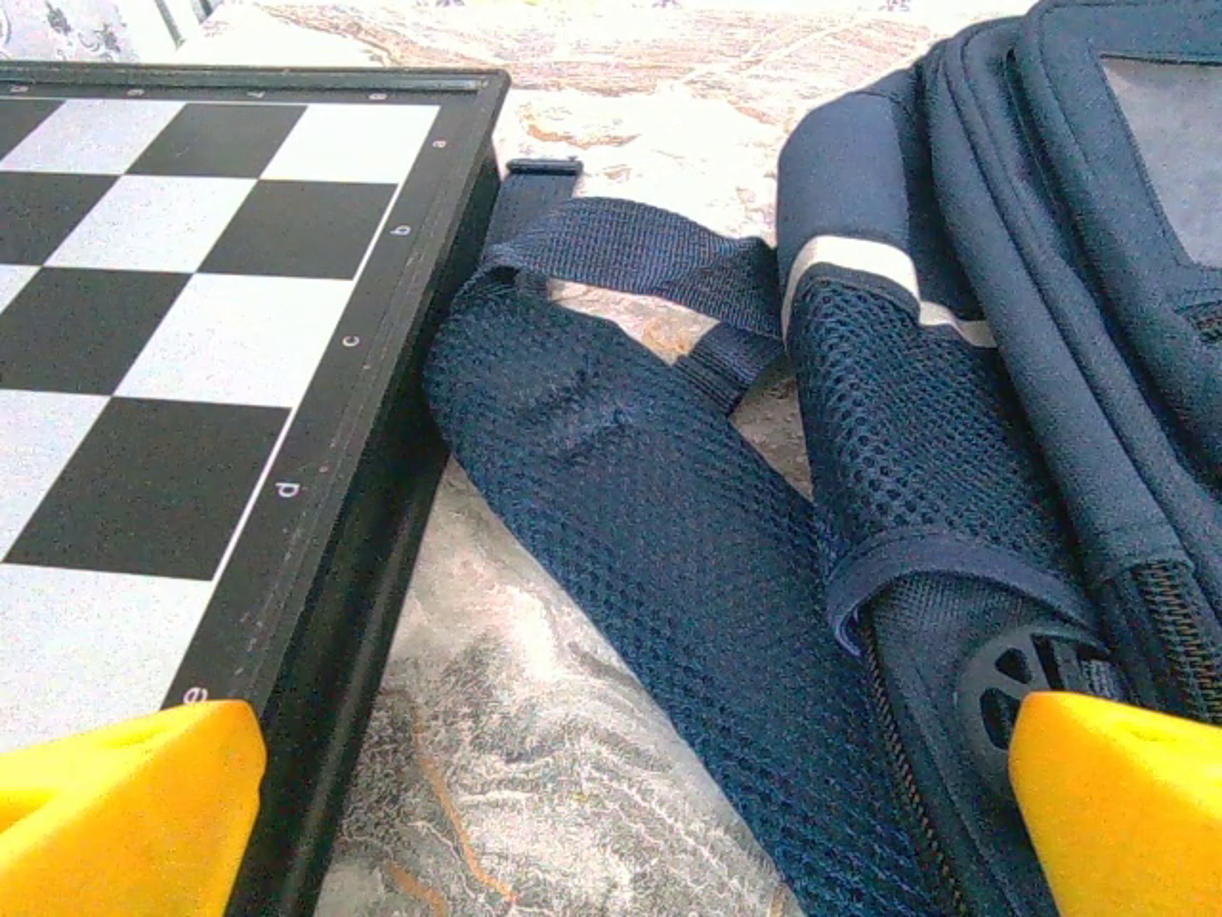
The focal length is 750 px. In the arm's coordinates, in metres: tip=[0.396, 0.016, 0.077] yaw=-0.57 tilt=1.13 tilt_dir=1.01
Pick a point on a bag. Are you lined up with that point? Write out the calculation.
Bag: at (986, 287)
Going straight down, the gripper lands at: (634, 849)
Offset right in the image ≈ 0.077 m
Offset up in the image ≈ 0.102 m
Image right, in the arm's axes = (cos(yaw), sin(yaw)) = (cos(-0.57), sin(-0.57)) = (0.842, -0.540)
Image up, in the arm's axes = (-sin(yaw), cos(yaw)) = (0.540, 0.842)
Move = offset right · image right + offset up · image up = 0.077 · (0.842, -0.540) + 0.102 · (0.540, 0.842) = (0.120, 0.044) m
Target = tip + move = (0.396, 0.016) + (0.120, 0.044) = (0.516, 0.060) m
Distance to move = √(0.120² + 0.044²) = 0.128 m
Lined up (within 0.02 m)? 0.128 ≥ 0.02, so no
